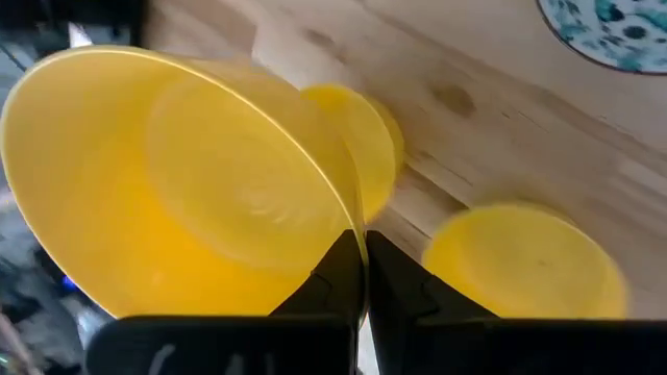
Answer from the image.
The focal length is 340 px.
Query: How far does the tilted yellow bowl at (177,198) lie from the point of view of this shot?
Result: 15.2 centimetres
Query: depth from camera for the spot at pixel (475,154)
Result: 26.1 centimetres
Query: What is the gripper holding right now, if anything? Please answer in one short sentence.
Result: The gripper is holding a yellow bowl by its rim.
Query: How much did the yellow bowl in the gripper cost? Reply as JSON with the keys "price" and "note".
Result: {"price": null, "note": "The photo doesn't show what the bowl cost, so I can't tell."}
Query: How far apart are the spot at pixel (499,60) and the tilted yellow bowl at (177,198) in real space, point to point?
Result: 22.2 centimetres
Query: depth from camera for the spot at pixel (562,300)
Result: 24.9 centimetres
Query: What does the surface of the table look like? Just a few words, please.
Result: Light brown wood grain with darker knots
